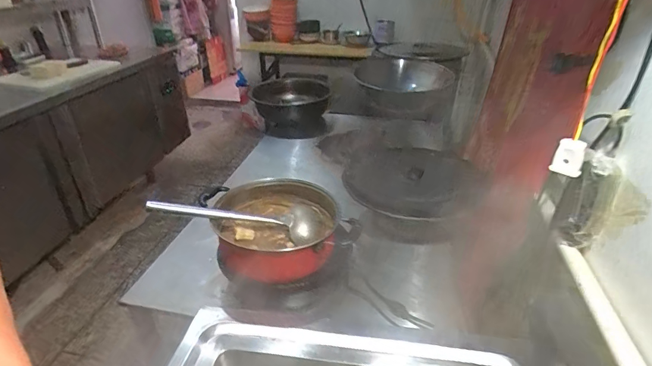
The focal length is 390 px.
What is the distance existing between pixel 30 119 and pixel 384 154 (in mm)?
1670

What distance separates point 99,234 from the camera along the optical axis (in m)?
2.085

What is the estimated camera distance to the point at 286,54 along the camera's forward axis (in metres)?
2.655

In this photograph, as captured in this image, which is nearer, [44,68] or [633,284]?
[633,284]

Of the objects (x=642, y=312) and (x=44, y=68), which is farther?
(x=44, y=68)

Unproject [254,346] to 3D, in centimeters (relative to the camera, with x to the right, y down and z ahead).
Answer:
(-11.8, 26.8, 63.8)

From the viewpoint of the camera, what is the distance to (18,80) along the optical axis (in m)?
1.813

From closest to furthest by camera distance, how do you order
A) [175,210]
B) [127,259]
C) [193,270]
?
[175,210]
[193,270]
[127,259]

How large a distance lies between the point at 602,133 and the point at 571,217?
0.402 ft

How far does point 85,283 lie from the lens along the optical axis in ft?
6.112

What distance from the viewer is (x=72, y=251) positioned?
6.596ft

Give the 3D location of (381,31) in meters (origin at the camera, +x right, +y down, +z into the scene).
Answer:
(0.338, -0.923, 2.363)

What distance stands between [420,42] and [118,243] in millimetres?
1911

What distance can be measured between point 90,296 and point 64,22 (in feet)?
5.386

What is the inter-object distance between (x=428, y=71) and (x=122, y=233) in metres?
1.798

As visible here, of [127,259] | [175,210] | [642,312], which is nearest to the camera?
[642,312]

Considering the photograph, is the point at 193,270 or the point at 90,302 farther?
the point at 90,302

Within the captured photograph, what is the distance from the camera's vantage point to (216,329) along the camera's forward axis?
2.129 feet

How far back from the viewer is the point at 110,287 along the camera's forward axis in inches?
73.11

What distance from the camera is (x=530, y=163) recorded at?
0.753m

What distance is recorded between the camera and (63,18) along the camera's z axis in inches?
91.69

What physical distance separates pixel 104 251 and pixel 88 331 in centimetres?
45.6

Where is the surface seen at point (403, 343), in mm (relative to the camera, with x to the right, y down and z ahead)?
(128, 265, 641)
